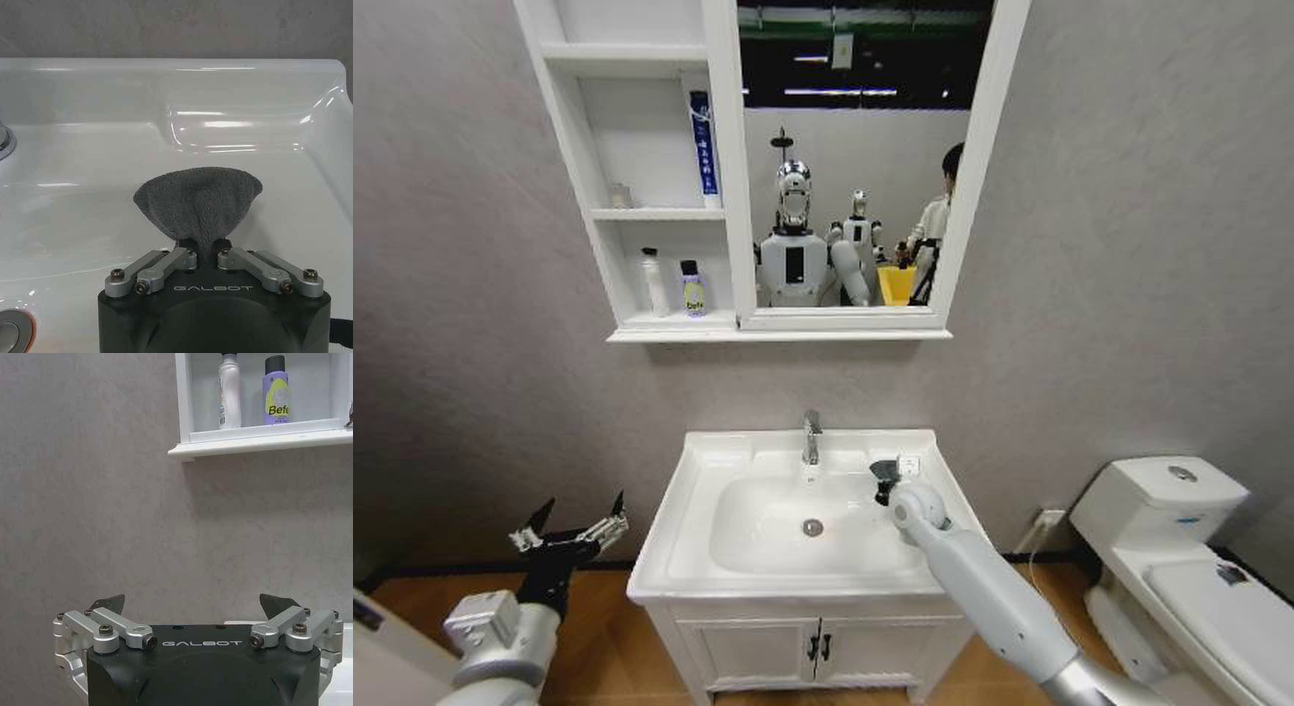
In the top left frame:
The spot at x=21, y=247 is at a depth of 32.2 centimeters.
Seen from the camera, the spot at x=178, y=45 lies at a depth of 32.8 centimeters.
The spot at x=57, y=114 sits 34.0 centimeters from the camera.
